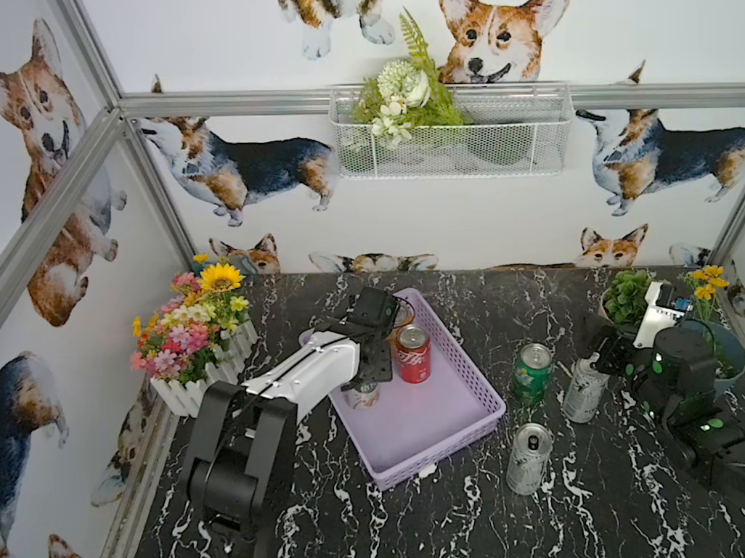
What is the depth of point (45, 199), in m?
0.763
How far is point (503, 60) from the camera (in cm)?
91.7
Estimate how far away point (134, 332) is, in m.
0.924
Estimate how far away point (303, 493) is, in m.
0.911
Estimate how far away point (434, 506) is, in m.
0.896
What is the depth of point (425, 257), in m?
1.257
